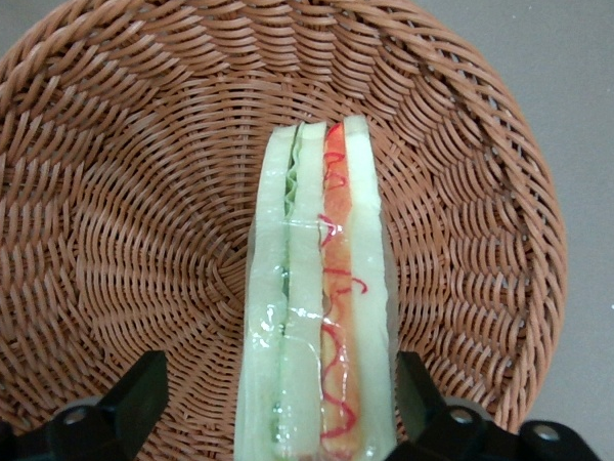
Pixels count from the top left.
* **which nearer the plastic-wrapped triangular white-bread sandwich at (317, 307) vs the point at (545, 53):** the plastic-wrapped triangular white-bread sandwich at (317, 307)
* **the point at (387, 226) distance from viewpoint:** 21 cm
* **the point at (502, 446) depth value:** 10 cm
